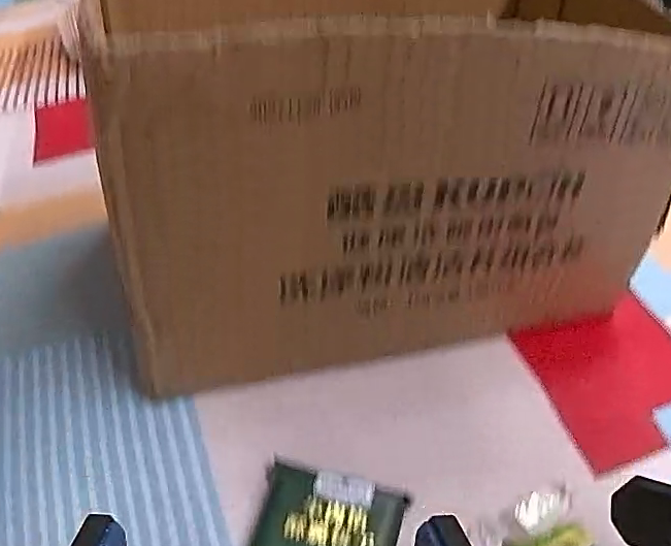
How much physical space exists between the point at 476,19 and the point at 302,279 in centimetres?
20.2

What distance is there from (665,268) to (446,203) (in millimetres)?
207

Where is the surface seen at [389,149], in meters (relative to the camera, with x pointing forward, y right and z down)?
(0.196, 0.017, -0.039)

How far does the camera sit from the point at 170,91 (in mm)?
161

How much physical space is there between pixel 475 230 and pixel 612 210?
67mm

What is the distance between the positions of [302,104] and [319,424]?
0.13 metres

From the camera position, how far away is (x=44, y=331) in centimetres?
27.5

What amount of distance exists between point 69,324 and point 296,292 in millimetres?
123

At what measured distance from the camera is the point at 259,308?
8.91 inches

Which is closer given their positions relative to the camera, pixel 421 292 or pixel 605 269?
pixel 421 292

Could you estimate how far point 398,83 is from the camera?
18.0 cm

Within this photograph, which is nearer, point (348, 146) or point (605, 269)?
point (348, 146)

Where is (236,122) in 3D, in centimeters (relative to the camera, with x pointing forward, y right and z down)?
(17.4, -2.7, -4.3)

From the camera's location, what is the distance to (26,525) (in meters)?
0.20

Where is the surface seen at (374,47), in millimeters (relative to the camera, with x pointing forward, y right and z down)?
(170, 12, -63)

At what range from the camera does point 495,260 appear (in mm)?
248

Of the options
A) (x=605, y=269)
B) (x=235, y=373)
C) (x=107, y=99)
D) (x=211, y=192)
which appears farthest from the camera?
(x=605, y=269)

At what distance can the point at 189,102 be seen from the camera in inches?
6.50

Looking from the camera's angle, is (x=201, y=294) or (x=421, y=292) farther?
(x=421, y=292)

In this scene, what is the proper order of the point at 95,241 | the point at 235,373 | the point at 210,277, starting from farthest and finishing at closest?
the point at 95,241 → the point at 235,373 → the point at 210,277

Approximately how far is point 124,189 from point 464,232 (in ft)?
0.40

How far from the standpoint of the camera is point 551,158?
21.8 cm

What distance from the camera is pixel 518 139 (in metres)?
0.21
